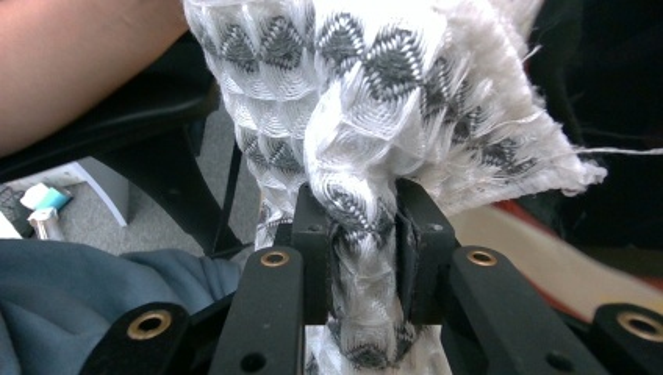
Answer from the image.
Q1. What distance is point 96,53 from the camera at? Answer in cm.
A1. 23.0 cm

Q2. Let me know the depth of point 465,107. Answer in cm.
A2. 8.6 cm

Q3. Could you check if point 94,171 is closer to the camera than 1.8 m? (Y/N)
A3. Y

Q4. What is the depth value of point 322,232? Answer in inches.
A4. 3.0 in

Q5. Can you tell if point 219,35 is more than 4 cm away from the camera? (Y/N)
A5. Y

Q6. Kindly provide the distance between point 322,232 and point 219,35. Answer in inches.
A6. 2.1 in

